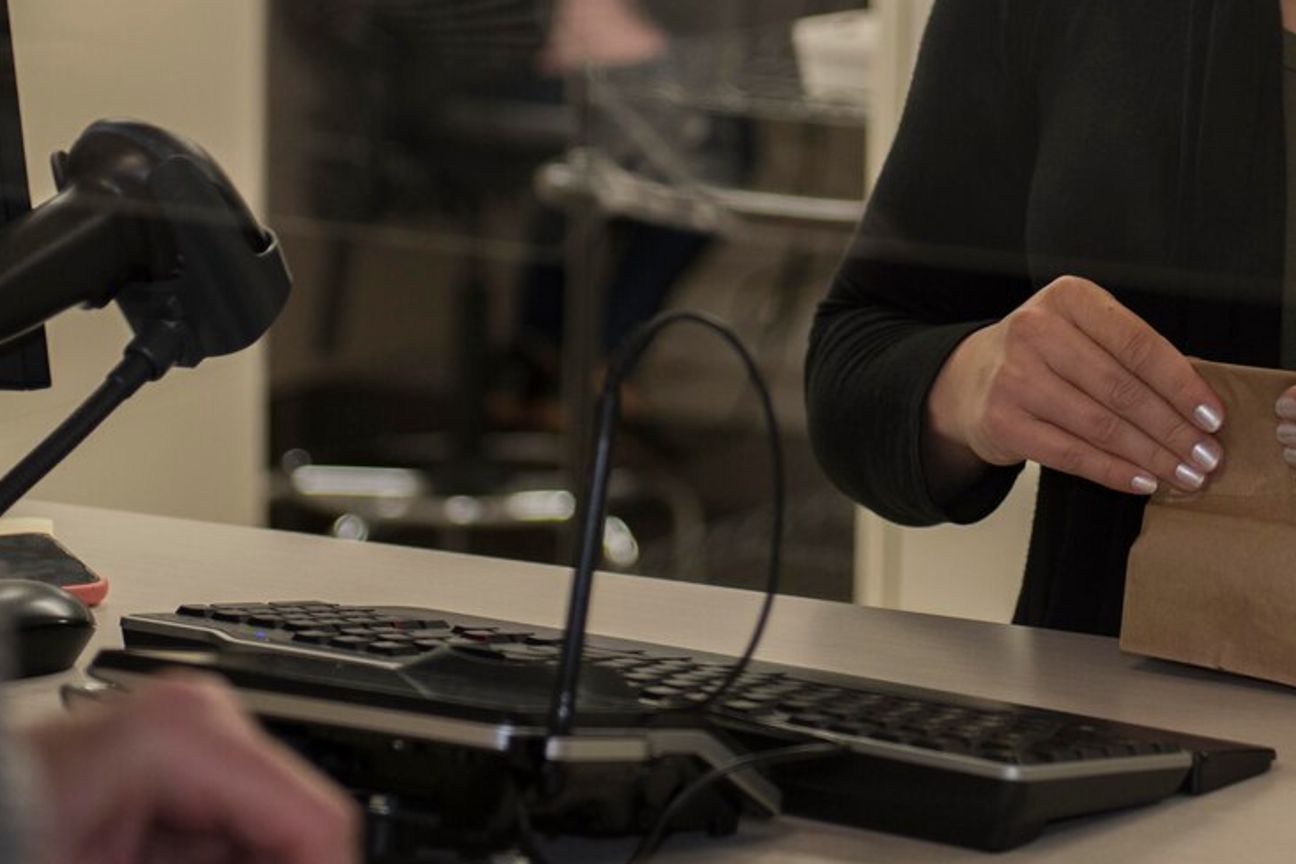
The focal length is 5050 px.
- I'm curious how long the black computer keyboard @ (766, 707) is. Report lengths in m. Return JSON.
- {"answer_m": 0.411}
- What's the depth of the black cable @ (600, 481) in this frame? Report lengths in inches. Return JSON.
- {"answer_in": 70.4}
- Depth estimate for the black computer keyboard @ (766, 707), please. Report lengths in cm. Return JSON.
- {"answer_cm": 186.7}
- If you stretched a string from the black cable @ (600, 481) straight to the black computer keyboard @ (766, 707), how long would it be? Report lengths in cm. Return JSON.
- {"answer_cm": 13.4}
